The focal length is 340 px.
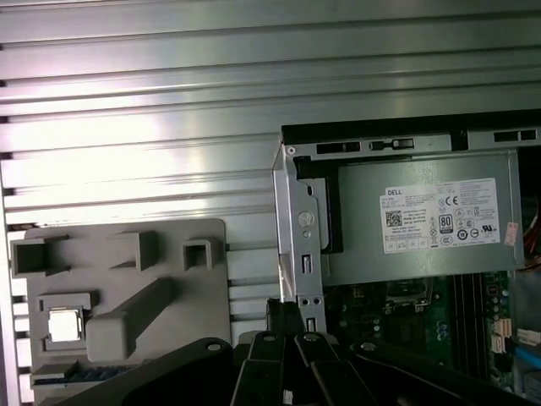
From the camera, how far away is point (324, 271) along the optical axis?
21.5 centimetres

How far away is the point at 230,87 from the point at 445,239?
26.7 centimetres

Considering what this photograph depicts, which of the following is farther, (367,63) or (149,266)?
(367,63)

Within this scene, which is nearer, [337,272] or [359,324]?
[337,272]

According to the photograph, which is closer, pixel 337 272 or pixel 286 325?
pixel 286 325

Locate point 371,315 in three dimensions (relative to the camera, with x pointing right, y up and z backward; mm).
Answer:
(110, -114, -356)

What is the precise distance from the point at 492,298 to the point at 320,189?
0.282m

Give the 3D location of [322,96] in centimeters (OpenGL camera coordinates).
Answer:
(5.9, 12.4, -36.9)

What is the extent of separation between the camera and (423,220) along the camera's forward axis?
21.6 centimetres

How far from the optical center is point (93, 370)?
1.171 feet

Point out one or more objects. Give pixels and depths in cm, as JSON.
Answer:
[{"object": "cpu", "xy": [67, 325], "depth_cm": 35.0}, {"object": "grey fixture", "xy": [161, 253], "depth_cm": 36.7}]

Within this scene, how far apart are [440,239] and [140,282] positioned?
0.297 meters

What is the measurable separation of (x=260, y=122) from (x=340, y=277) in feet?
0.704

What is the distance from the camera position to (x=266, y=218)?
0.371 meters

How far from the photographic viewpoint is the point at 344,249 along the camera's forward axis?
21.5 cm

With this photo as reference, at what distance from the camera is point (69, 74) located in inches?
14.44

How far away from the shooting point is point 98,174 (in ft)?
1.209

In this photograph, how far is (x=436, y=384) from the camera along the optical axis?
0.276ft
